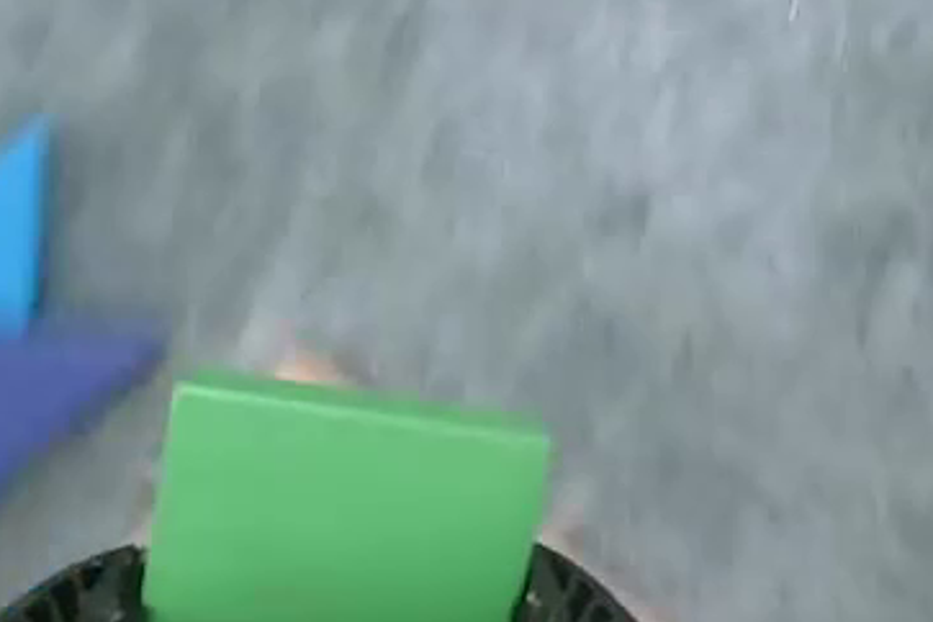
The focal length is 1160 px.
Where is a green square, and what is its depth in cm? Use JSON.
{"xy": [343, 530], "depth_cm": 11.7}
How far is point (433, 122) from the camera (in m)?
0.19
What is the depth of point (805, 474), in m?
0.22
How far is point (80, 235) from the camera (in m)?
0.20
